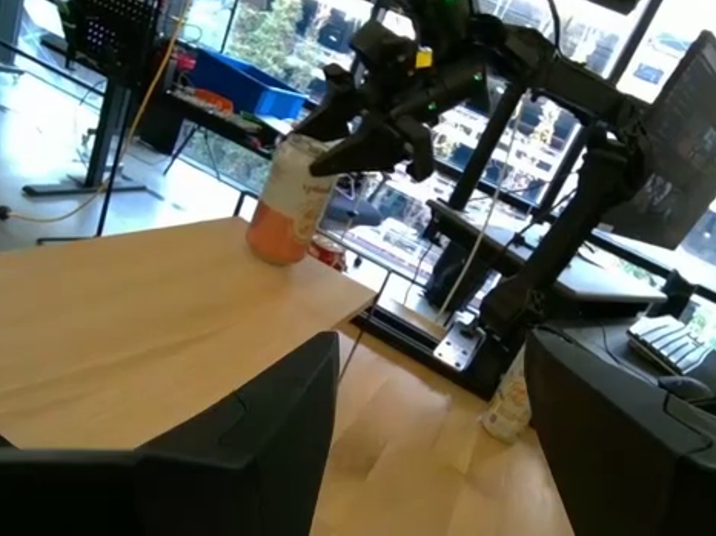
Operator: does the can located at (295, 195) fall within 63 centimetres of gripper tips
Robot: Yep.
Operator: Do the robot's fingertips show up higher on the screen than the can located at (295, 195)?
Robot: Nope.
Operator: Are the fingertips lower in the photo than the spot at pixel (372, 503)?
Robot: Nope.
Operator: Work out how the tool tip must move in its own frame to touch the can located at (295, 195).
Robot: Left by 9.5 centimetres, down by 4.4 centimetres, forward by 36.7 centimetres.
